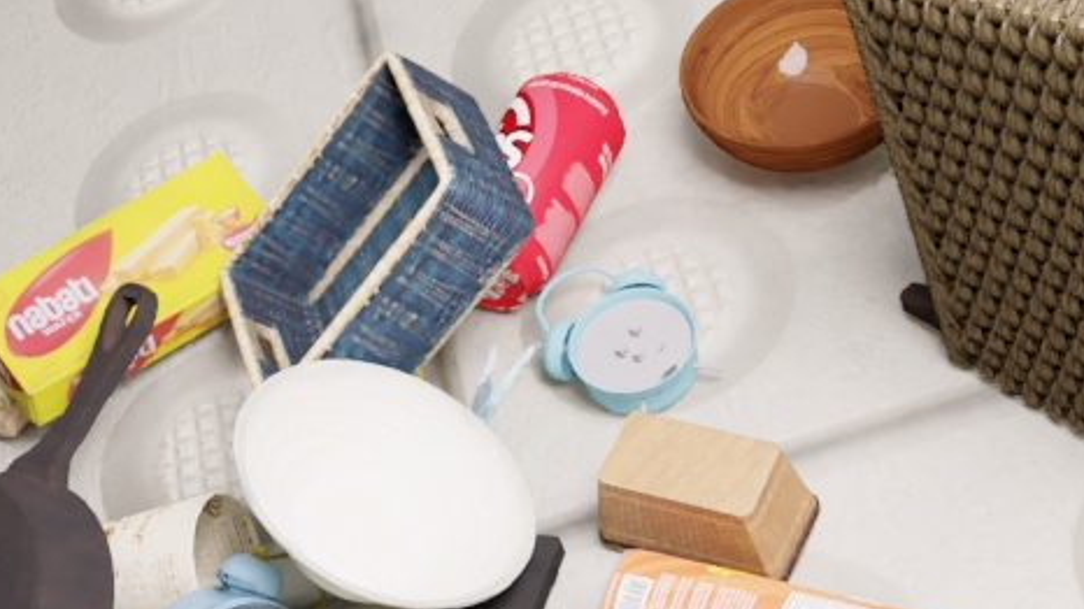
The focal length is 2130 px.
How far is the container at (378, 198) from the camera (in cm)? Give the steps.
Endpoints: (470, 95), (258, 381)
Real span: about 20.9 cm
Span in pixels = sqrt((470 - 258)^2 + (381 - 95)^2) = 356 px
Distance from the camera = focal length * real span / span in pixels = 2130 * 20.9 / 356 = 125.0 cm
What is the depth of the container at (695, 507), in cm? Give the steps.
Endpoints: (598, 473), (817, 516)
Real span: about 12.0 cm
Span in pixels = sqrt((817 - 598)^2 + (516 - 473)^2) = 223 px
Distance from the camera = focal length * real span / span in pixels = 2130 * 12.0 / 223 = 114.6 cm
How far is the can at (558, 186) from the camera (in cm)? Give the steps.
Endpoints: (595, 82), (476, 305)
Real span: about 15.4 cm
Span in pixels = sqrt((595 - 476)^2 + (305 - 82)^2) = 253 px
Distance from the camera = focal length * real span / span in pixels = 2130 * 15.4 / 253 = 129.7 cm
